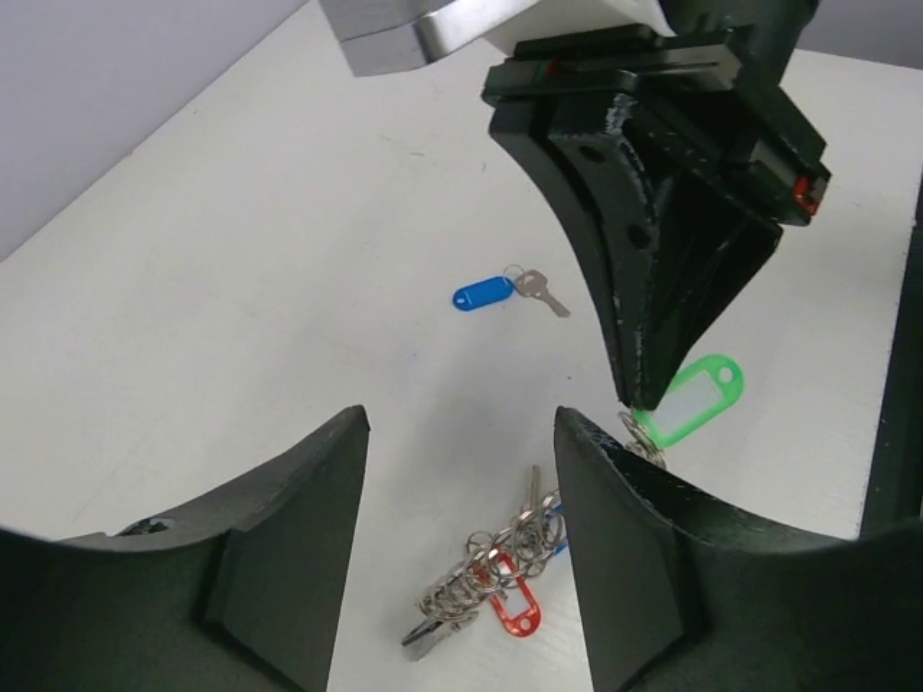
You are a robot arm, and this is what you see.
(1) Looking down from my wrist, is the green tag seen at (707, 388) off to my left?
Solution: No
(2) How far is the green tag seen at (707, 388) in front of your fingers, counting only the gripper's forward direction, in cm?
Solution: 4.7
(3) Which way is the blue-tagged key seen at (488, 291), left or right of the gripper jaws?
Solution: right
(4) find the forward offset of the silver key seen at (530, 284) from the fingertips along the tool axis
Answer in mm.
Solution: 239
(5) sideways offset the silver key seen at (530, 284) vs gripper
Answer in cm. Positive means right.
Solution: 5.2
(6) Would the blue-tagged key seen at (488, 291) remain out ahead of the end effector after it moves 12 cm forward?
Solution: Yes
